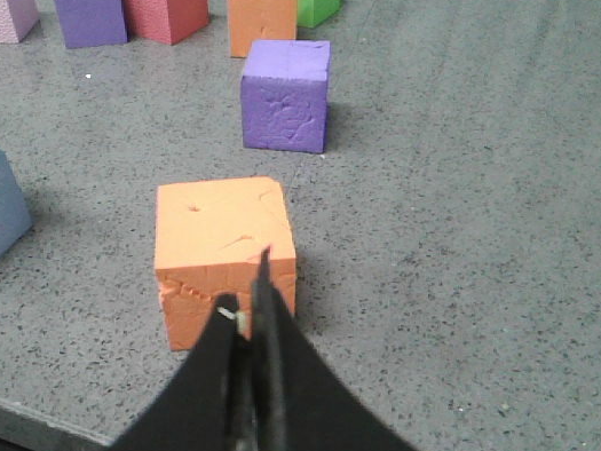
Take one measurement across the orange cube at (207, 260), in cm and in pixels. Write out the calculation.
Physical span ≈ 6.3 cm
Edge pixels: (155, 270), (293, 246)
Span in the image = sqrt((293 - 155)^2 + (270 - 246)^2) = 140 px
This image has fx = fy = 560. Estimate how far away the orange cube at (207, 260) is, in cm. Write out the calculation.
Distance from the camera = focal length * physical span / span in the image = 560 * 6.3 / 140 = 25.2 cm
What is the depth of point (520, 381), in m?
0.264
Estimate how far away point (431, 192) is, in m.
0.372
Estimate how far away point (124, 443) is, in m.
0.067
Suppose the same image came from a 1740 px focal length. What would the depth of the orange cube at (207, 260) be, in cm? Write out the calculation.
Distance from the camera = focal length * physical span / span in the image = 1740 * 6.3 / 140 = 78.3 cm
